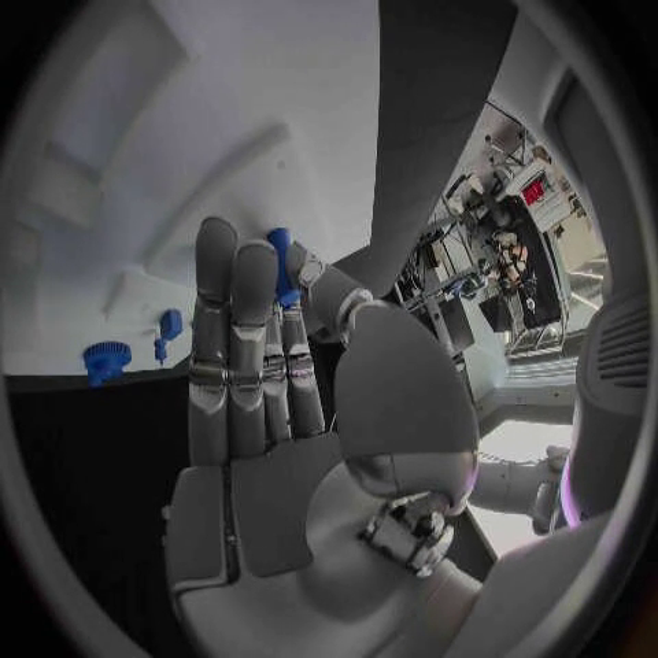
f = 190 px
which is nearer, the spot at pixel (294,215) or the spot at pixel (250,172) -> The spot at pixel (250,172).
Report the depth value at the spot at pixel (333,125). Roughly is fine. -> Approximately 73 mm.
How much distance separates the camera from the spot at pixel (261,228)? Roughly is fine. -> Approximately 116 mm.
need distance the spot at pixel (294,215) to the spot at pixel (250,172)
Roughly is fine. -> Approximately 48 mm.
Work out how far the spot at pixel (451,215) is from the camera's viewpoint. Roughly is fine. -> Approximately 1004 mm.
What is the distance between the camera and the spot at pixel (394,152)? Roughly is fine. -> Approximately 106 mm.
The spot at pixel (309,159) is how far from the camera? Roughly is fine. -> Approximately 87 mm.
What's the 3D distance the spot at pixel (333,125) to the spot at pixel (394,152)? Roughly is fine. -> Approximately 61 mm.
